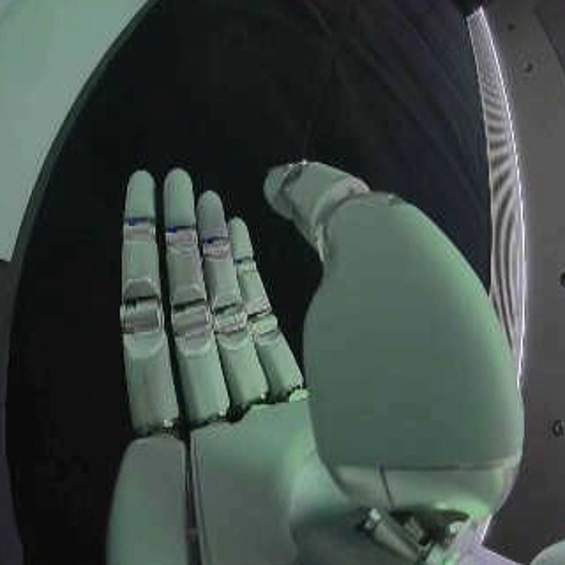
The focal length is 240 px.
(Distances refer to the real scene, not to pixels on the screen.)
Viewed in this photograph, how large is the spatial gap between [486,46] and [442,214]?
1.655m

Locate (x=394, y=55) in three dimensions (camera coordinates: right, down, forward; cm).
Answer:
(46.0, -77.3, 75.4)

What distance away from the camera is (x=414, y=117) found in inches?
31.76

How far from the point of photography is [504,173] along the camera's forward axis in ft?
3.561

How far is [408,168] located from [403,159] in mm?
39

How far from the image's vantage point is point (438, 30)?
95.3 centimetres

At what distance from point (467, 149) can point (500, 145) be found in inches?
18.01

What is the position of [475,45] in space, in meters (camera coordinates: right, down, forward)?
(1.616, -1.623, 1.181)

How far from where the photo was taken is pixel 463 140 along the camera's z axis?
1.018m

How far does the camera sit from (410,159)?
0.792 meters

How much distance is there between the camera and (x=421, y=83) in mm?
836

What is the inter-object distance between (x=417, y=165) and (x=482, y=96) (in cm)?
129.1

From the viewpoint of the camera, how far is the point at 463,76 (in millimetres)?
1073

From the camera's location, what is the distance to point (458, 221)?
38.08 inches

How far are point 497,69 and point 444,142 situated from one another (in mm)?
1183

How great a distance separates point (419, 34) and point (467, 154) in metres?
0.619

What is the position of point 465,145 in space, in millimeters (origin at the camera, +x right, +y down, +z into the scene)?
(1050, -629, 1027)

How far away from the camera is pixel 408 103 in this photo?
79.1 centimetres
